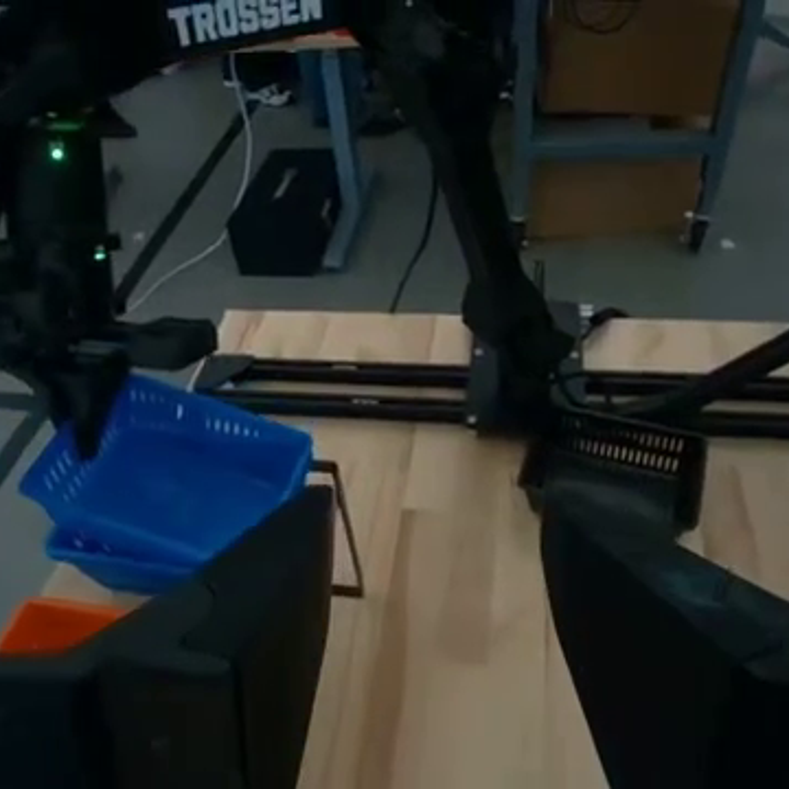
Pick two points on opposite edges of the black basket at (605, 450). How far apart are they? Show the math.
Actual span ~ 16.4 cm
Opposite edges: (527, 456), (702, 480)
Span in pixels = sqrt((702 - 527)**2 + (480 - 456)**2) = 177 px
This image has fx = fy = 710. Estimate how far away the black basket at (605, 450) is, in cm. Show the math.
Depth = focal length * actual span / span in pixels = 710 * 16.4 / 177 = 65.8 cm
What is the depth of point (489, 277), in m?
0.625
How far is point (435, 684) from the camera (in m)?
0.579
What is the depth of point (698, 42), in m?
2.021
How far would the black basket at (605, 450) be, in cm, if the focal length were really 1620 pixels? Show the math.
Depth = focal length * actual span / span in pixels = 1620 * 16.4 / 177 = 150.1 cm
